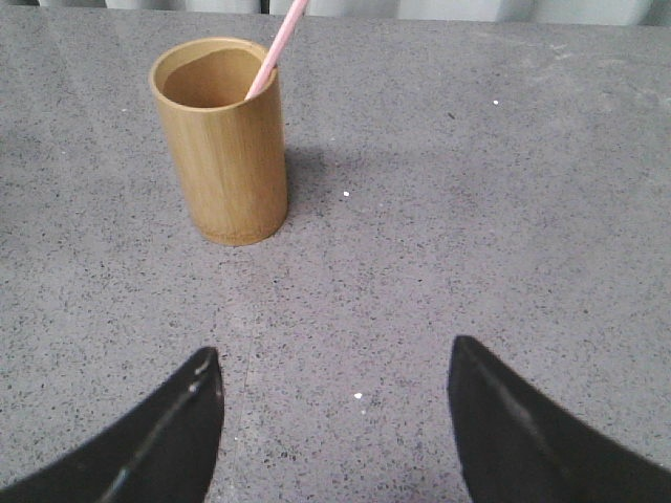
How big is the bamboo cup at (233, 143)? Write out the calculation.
Actual size ≈ 14.7 cm
Edges: (202, 39), (262, 238)
Size in pixels = √((262 - 202)² + (238 - 39)²) = 208 px
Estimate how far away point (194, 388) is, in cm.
9.2
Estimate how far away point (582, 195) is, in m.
0.449
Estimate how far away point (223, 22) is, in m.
0.621
